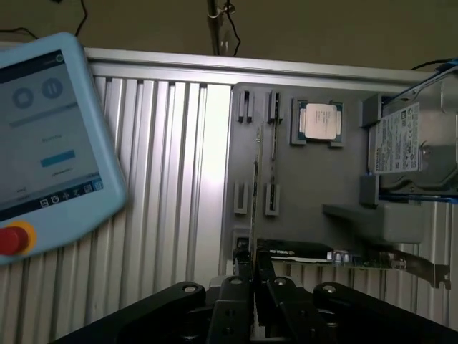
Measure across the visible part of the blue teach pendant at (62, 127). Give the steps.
Real span ≈ 23.3 cm
Edge pixels: (62, 32), (62, 245)
Span in pixels = 245 − 32 = 213 px
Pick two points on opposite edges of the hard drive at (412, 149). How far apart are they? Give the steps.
Real span ≈ 10.3 cm
Edge pixels: (412, 87), (412, 198)
Span in pixels = 198 − 87 = 111 px
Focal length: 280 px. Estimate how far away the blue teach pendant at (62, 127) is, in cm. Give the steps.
Distance = focal length × real span ÷ span in pixels = 280 × 23.3 ÷ 213 = 30.6 cm
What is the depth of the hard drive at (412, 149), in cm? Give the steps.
Distance = focal length × real span ÷ span in pixels = 280 × 10.3 ÷ 111 = 26.0 cm
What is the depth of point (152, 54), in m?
0.352
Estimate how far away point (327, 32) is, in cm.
124.8
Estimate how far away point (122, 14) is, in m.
1.230
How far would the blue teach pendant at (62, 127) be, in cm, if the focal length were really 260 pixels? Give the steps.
Distance = focal length × real span ÷ span in pixels = 260 × 23.3 ÷ 213 = 28.4 cm
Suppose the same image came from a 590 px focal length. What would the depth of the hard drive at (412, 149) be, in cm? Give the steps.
Distance = focal length × real span ÷ span in pixels = 590 × 10.3 ÷ 111 = 54.7 cm
